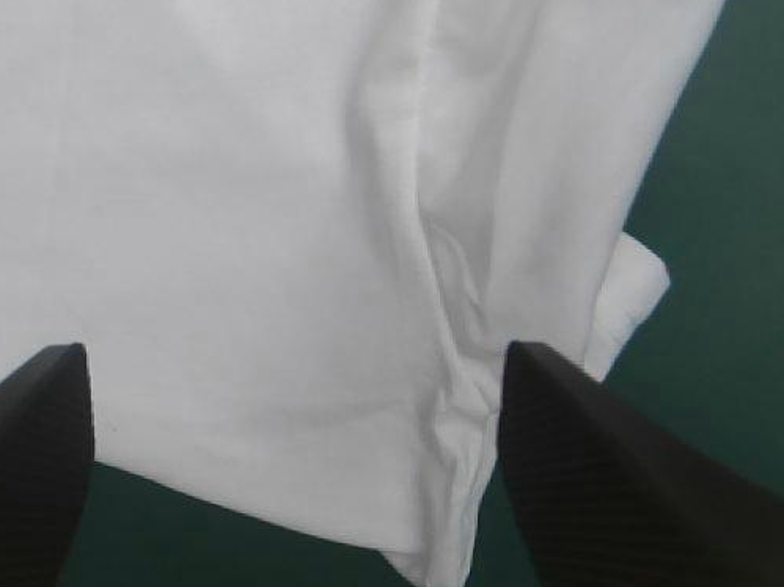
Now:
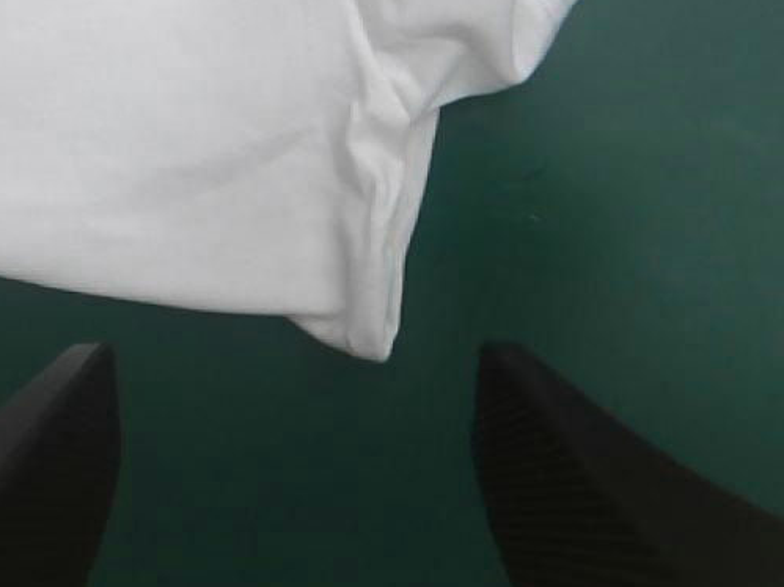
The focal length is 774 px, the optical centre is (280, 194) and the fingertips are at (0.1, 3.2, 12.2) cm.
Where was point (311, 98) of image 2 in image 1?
[402, 377]
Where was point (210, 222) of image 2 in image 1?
[308, 459]
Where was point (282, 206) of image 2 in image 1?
[371, 456]
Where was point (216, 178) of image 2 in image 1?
[315, 422]
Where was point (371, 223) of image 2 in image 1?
[452, 494]
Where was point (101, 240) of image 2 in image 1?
[213, 458]
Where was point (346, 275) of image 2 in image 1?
[425, 527]
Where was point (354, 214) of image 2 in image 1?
[436, 481]
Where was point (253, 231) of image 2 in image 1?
[345, 472]
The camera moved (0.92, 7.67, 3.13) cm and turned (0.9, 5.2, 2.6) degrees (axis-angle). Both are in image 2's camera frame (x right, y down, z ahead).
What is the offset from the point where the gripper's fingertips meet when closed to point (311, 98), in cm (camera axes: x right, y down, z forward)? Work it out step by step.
In image 1: (402, 377)
Lens distortion: small
With the camera's turn undone = (402, 377) rotated by (-0.9, -5.2, -2.6) degrees = (340, 384)
Parallax in y = 384 - 98 = 286 px
Pixels from centre = 384 - 194 = 190 px
Depth = (focal length × move down - pixels from centre × move ahead) / parallax = (774 × 7.67 - 190 × 3.13) / 286 = (5936.58 - 594.7) / 286 = 5341.88 / 286 = 18.7 cm
Right of the camera = (x - centre x) × depth / focal length = (311 - 280) × 18.7 / 774 = 0.7 cm
Down from the camera = (y - centre y) × depth / focal length = (98 - 194) × 18.7 / 774 = -2.3 cm
From the fingertips = (right, down, depth) - fingertips = (0.7, -2.3, 18.7) - (0.1, 3.2, 12.2) = (0.6, -5.5, 6.5) cm
Would closing now pinch that exact spot? no
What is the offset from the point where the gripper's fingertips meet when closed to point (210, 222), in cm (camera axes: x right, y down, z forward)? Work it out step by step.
In image 1: (308, 459)
Lens distortion: small
With the camera's turn undone = (308, 459) rotated by (-0.9, -5.2, -2.6) degrees = (250, 473)
Parallax in y = 473 - 222 = 251 px
Pixels from centre = 473 - 194 = 279 px
Depth = (focal length × move down - pixels from centre × move ahead) / parallax = (774 × 7.67 - 279 × 3.13) / 251 = (5936.58 - 873.27) / 251 = 5063.31 / 251 = 20.2 cm
Right of the camera = (x - centre x) × depth / focal length = (210 - 280) × 20.2 / 774 = -1.8 cm
Down from the camera = (y - centre y) × depth / focal length = (222 - 194) × 20.2 / 774 = 0.7 cm
From the fingertips = (right, down, depth) - fingertips = (-1.8, 0.7, 20.2) - (0.1, 3.2, 12.2) = (-1.9, -2.5, 8.0) cm
Would closing now pinch that exact spot? no
